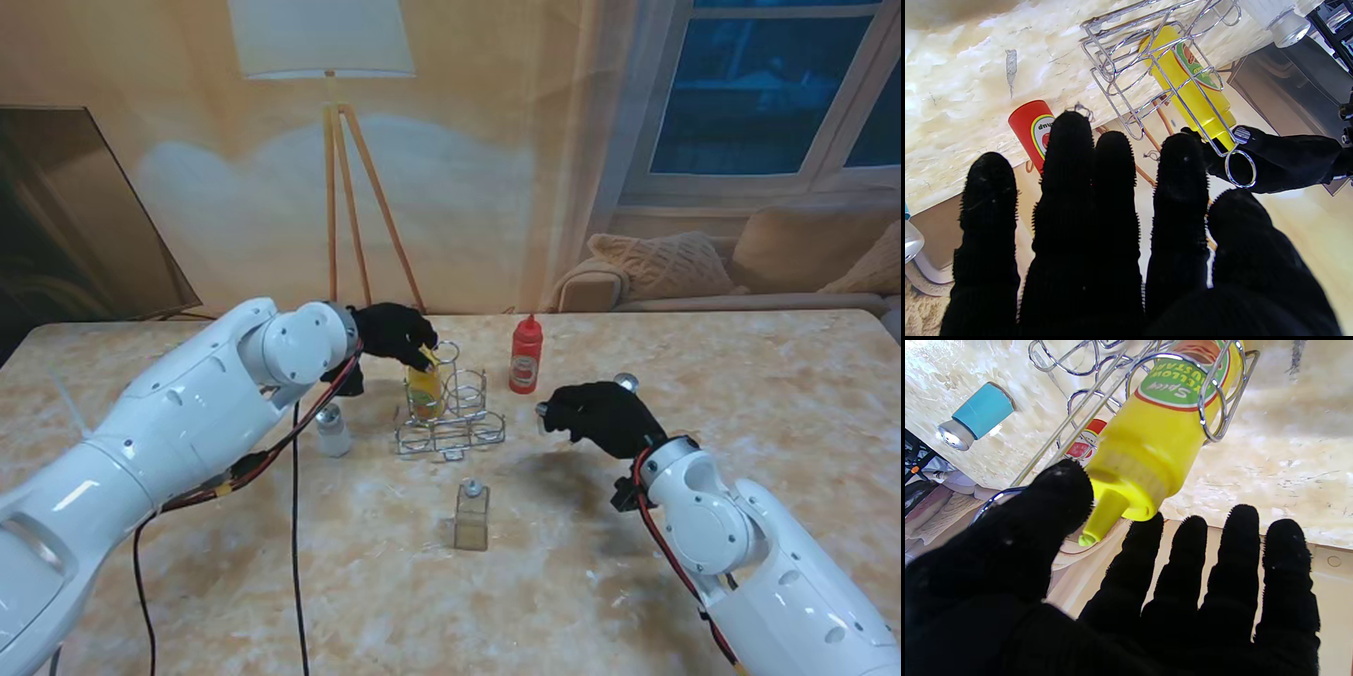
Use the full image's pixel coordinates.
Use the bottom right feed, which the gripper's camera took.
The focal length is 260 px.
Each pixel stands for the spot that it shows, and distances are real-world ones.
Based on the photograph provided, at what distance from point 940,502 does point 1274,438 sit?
95.2cm

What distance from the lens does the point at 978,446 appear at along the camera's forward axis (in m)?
0.543

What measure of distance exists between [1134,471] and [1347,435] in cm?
17.4

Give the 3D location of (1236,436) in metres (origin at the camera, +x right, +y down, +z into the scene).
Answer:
(0.096, -0.064, 0.222)

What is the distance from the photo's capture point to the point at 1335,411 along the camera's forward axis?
166 millimetres

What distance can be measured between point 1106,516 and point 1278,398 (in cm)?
16.0

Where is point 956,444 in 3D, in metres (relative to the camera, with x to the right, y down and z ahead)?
(-0.200, -0.074, 0.312)

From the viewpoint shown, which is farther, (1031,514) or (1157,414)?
(1157,414)

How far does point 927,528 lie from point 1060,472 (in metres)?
0.874

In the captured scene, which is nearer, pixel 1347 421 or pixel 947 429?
pixel 1347 421

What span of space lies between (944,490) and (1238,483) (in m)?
0.955

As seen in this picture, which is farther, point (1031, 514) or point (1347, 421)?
point (1347, 421)

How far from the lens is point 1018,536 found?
0.064m

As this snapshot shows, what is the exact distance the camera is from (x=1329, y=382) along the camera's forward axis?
154mm

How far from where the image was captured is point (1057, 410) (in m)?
0.313

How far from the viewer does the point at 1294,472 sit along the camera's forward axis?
0.723ft

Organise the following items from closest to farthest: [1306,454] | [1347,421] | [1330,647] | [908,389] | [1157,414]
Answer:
[1157,414] < [1347,421] < [1306,454] < [1330,647] < [908,389]

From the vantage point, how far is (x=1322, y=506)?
236 millimetres

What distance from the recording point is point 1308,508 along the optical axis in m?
0.247

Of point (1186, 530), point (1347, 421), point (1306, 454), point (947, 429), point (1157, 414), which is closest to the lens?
point (1157, 414)

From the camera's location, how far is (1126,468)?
106mm

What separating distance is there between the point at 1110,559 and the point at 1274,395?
1.021 ft

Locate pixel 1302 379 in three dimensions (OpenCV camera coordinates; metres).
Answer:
(0.115, -0.085, 0.160)
